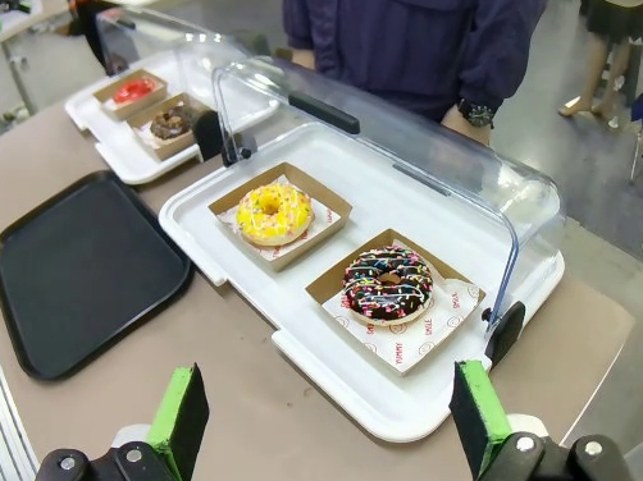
Prompt: Swiping on a touchscreen showing this image from the sprinkled chocolate donut at pixel column 387, row 283 straight over to the yellow-iced donut at pixel column 276, row 215, would the swipe go left or right?
(1) right
(2) left
Response: 2

Prompt: If image x increased to the left instead, would the x of the yellow-iced donut at pixel column 276, row 215 minus the x of the sprinkled chocolate donut at pixel column 387, row 283 be positive or negative?
(1) negative
(2) positive
Response: 2

